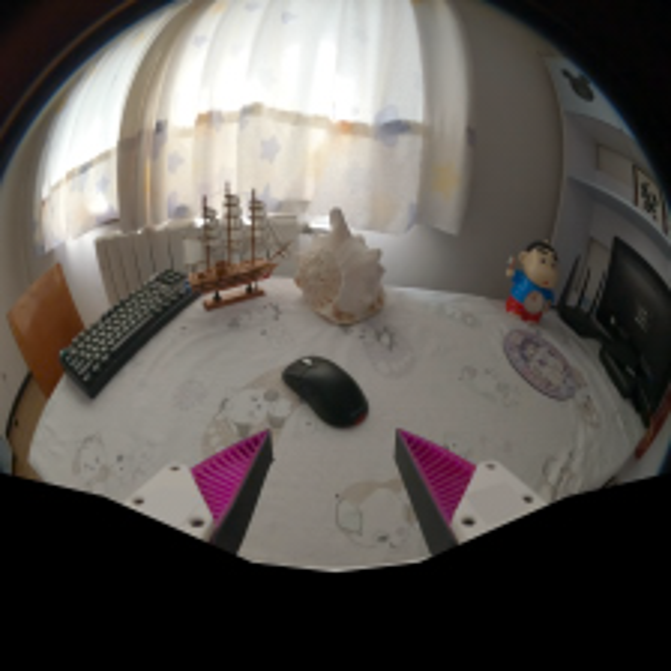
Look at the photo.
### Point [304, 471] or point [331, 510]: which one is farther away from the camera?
Point [304, 471]

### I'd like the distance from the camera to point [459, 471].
9.6 cm

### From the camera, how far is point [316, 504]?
21.8 cm

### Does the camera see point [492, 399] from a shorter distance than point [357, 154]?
Yes

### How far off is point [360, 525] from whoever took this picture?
20.2 cm

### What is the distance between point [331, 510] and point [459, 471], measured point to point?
17.2 cm

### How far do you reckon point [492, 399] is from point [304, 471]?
30.3 cm

